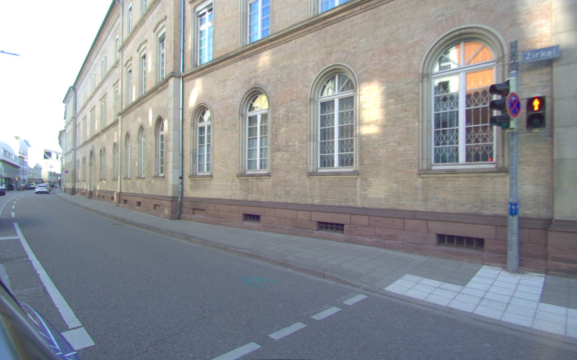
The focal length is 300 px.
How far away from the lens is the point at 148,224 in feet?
37.1

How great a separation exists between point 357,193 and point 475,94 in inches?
126

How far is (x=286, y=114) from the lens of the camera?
892 cm

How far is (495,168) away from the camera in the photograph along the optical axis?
219 inches

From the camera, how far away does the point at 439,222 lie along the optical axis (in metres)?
6.16

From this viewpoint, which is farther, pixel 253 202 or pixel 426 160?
pixel 253 202

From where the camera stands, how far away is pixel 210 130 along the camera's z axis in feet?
37.3

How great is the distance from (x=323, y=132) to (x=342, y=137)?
86cm

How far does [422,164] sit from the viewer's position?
6.45 metres

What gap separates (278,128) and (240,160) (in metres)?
1.92

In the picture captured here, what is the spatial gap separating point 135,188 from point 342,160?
42.3 feet

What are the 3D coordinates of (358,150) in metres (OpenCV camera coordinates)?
(1.85, -0.69, 7.41)

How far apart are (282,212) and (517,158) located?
5623 mm

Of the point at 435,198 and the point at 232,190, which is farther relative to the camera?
the point at 232,190

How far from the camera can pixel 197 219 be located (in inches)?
456

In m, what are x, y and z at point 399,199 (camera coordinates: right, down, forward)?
(2.60, 0.45, 6.77)

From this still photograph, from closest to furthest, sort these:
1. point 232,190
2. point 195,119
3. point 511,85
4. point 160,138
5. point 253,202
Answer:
point 511,85 → point 253,202 → point 232,190 → point 195,119 → point 160,138

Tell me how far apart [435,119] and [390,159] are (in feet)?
4.05

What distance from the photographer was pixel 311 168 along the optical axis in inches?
329

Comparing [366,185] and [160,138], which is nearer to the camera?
[366,185]

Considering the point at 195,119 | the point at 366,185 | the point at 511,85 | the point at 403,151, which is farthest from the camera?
the point at 195,119

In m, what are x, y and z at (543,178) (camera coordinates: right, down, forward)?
(4.50, -0.01, 5.20)

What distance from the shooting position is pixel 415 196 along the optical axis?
654cm
